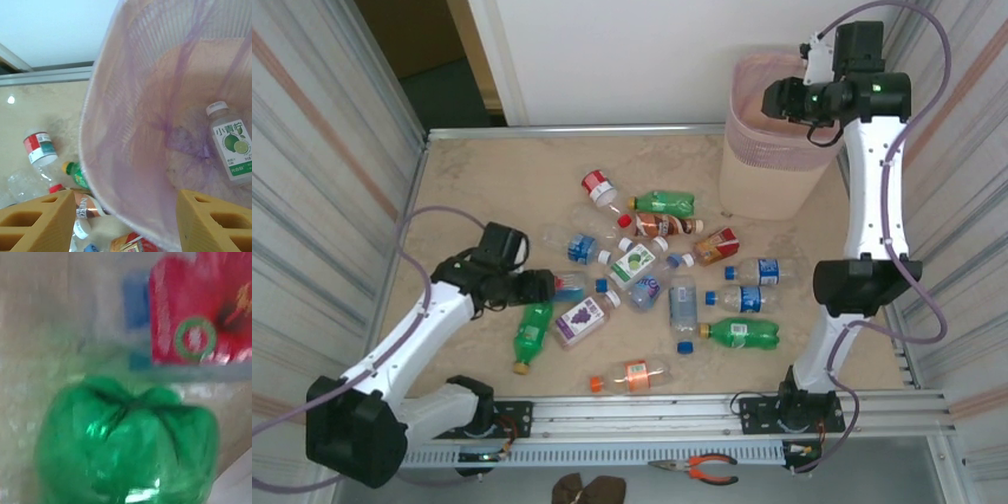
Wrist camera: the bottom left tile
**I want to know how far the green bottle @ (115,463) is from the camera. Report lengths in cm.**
14.6 cm

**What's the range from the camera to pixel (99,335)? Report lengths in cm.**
14.3 cm

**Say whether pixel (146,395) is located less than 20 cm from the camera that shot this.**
Yes

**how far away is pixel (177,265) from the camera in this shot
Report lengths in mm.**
133 mm

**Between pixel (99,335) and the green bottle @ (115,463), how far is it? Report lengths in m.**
0.040 m

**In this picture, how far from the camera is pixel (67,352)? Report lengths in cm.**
18.7 cm

